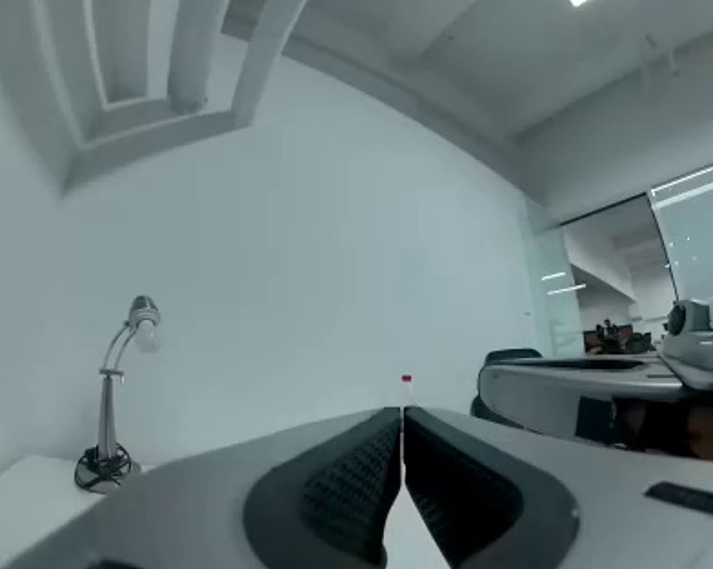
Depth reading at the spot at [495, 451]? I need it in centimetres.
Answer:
6.3
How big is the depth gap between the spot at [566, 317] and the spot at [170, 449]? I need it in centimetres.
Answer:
118.0
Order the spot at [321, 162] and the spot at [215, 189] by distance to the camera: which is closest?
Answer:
spot at [215, 189]
